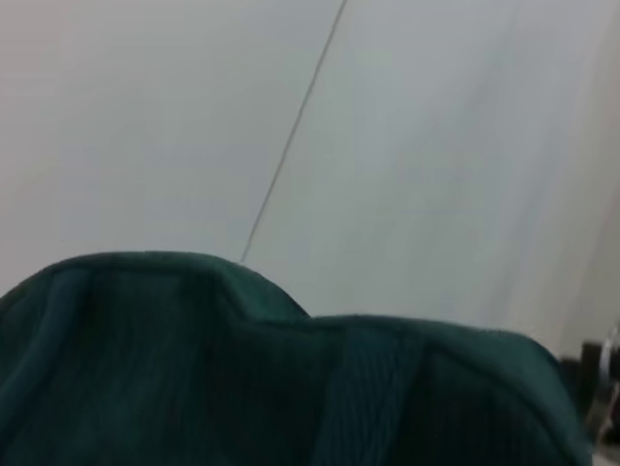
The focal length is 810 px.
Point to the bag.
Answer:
[224,421]

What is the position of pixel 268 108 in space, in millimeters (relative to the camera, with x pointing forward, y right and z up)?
(649, -34, 100)

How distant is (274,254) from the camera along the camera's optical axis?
715 mm

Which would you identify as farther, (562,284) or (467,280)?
(562,284)

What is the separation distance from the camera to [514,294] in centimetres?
120.6

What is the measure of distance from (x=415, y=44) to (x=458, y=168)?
7.76 inches

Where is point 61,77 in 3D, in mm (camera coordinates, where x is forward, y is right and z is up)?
(492, -150, 94)

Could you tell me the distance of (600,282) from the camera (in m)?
1.435

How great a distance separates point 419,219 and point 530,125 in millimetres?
268

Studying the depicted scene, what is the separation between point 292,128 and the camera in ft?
2.233

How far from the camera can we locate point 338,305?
82.4cm

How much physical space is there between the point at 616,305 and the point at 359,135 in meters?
0.840

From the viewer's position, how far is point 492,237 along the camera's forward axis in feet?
3.549

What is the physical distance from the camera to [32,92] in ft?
1.572

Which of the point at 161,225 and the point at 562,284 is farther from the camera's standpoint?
the point at 562,284

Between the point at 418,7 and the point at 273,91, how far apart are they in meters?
0.218

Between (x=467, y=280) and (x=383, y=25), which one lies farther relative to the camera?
(x=467, y=280)

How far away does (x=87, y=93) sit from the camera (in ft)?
1.671
